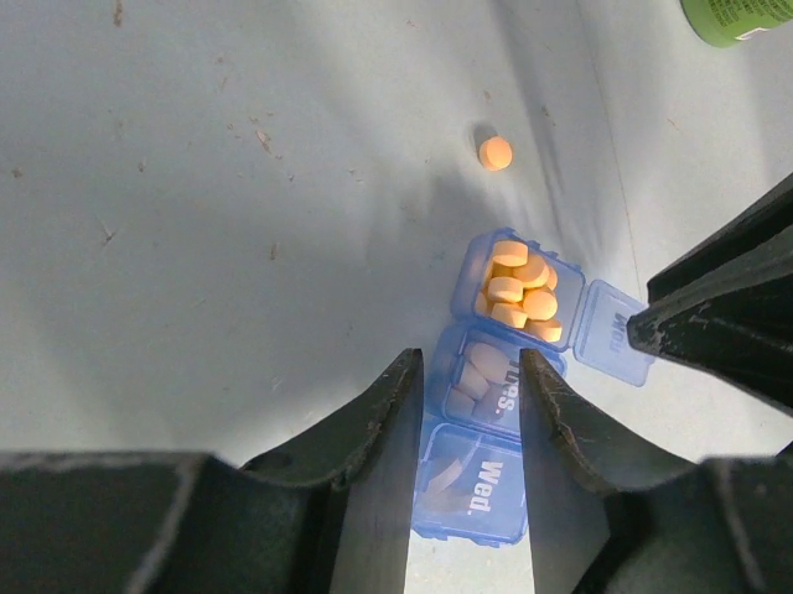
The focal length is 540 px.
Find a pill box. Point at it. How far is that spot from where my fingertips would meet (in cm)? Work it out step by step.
Where the fingertips would meet: pixel (471, 366), depth ~ 14.9 cm
Pill box: pixel (471, 473), depth ~ 14.4 cm
Forward = object depth - fingertip depth = 14.4 - 14.9 = -0.5 cm
Right of the fingertips ~ 0.0 cm
Down from the fingertips ~ 2.9 cm
Straight-line distance = sqrt(forward**2 + right**2 + down**2) = sqrt((-0.5)**2 + 0.0**2 + 2.9**2) = 2.9 cm
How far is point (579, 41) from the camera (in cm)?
19.8
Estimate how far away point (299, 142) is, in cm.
14.1
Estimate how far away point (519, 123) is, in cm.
18.2
